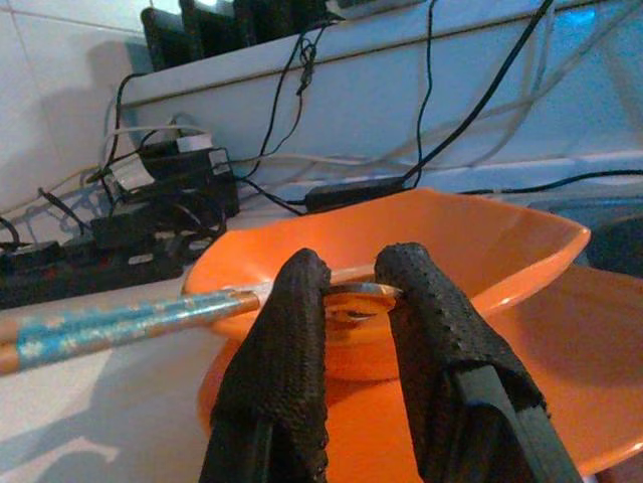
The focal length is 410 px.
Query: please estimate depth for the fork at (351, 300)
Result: around 0.092 m
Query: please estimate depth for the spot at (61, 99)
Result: around 0.607 m
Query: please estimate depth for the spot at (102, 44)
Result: around 0.672 m
